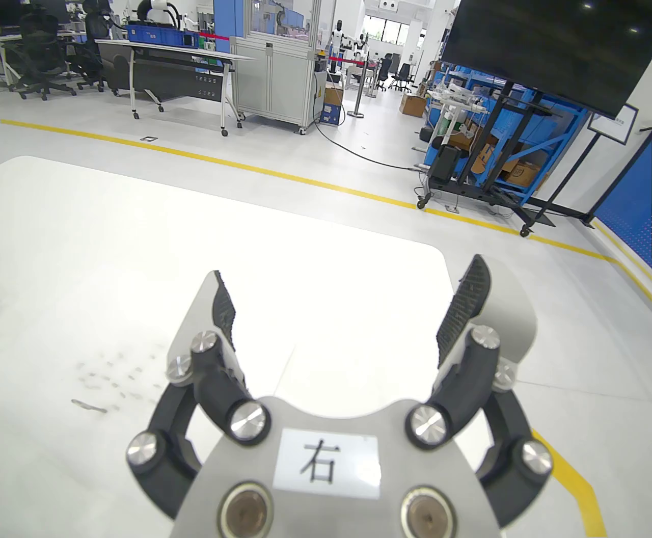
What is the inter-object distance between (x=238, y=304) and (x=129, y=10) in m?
4.178

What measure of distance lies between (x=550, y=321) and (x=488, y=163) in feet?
5.308

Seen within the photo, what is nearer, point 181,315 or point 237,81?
point 181,315

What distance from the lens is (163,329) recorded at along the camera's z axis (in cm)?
28.3

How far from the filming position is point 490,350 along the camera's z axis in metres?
0.072

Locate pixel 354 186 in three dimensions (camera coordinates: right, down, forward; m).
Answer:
(0.226, -0.619, 2.190)

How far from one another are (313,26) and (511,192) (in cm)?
254.9

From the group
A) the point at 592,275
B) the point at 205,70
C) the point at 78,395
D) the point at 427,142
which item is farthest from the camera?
the point at 427,142

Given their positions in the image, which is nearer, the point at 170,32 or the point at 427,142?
the point at 170,32

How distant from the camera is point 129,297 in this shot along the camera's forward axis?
303mm

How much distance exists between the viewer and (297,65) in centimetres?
259.1

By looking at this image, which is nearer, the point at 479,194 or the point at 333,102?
the point at 479,194

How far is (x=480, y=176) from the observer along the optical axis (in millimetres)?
2366

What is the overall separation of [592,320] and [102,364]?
7.075ft

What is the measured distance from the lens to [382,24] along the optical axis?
16.580ft

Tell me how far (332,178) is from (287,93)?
1412 mm

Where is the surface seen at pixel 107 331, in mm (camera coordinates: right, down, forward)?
(-261, 90, 267)

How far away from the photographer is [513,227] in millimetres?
2088

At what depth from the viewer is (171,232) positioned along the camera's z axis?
0.400 meters

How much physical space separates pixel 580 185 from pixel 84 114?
17.000 ft

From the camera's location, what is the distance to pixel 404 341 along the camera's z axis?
1.080 ft

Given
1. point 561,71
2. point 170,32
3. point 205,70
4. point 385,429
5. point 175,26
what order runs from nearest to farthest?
point 385,429
point 561,71
point 170,32
point 205,70
point 175,26

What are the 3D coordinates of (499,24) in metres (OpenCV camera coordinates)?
(1.046, -1.422, 1.381)
